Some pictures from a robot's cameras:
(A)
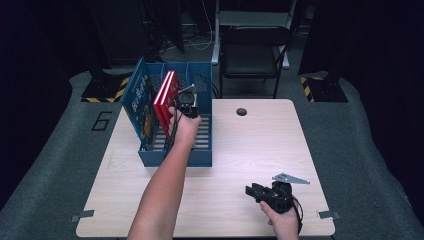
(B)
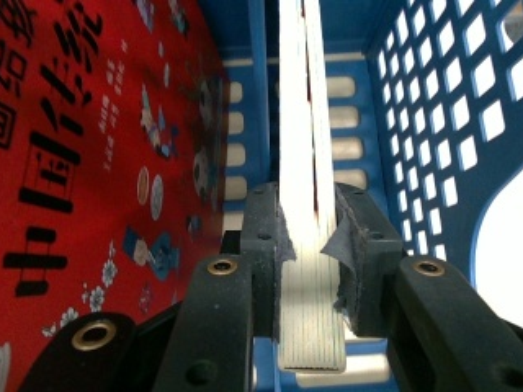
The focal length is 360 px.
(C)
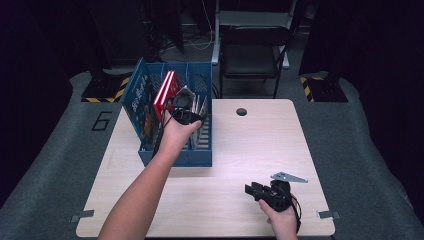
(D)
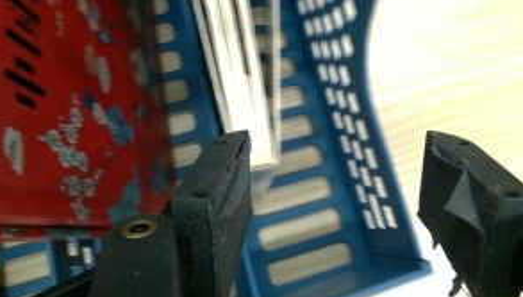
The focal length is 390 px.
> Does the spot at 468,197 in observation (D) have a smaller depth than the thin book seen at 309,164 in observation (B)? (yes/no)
Yes
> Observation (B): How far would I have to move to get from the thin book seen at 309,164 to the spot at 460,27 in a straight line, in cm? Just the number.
9.3
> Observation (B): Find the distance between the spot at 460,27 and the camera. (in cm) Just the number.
13.9
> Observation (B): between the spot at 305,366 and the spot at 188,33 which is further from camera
spot at 188,33
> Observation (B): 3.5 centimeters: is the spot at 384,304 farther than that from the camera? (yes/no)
Yes
